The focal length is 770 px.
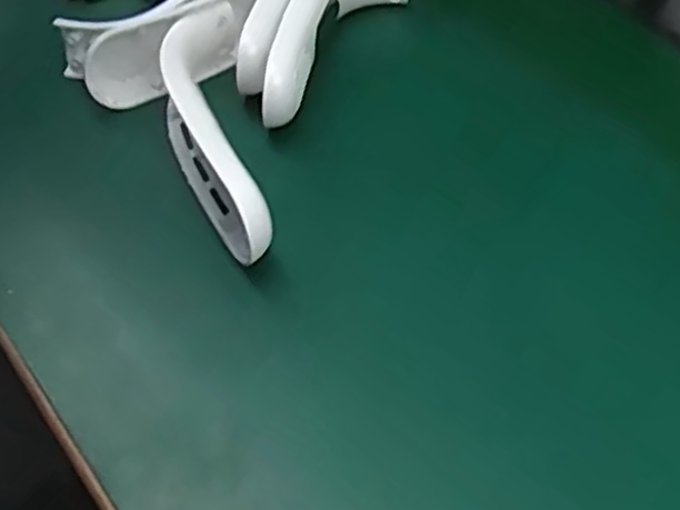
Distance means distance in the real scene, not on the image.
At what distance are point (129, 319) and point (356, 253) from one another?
0.475 feet

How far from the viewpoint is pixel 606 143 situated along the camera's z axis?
0.550 m

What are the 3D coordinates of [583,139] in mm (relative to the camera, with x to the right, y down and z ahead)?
(177, -84, 548)

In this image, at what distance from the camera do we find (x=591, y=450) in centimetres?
54.1

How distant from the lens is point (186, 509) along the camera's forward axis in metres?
0.331

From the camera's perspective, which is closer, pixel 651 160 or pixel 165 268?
pixel 165 268

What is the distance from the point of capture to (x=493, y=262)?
1.733ft

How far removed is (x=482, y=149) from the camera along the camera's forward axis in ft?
1.721

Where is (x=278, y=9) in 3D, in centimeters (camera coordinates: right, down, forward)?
(-4.0, -15.9, 49.0)

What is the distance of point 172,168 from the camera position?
457 millimetres

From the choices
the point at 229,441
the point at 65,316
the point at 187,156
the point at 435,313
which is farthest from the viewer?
the point at 435,313

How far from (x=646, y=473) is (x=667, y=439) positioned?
0.028 metres

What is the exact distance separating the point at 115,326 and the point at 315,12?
24.4cm

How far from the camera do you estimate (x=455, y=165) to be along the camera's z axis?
20.24 inches

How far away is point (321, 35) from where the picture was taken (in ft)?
1.686

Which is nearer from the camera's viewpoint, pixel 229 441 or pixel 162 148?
pixel 229 441

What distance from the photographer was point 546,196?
533 mm

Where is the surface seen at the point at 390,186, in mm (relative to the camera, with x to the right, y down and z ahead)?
(33, -45, 495)

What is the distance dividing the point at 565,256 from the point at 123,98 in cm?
31.9

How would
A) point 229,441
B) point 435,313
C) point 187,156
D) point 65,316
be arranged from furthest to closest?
point 435,313 > point 187,156 > point 65,316 > point 229,441

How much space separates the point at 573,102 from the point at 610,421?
0.233 meters

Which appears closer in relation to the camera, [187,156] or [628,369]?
[187,156]

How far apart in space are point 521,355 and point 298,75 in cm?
24.5
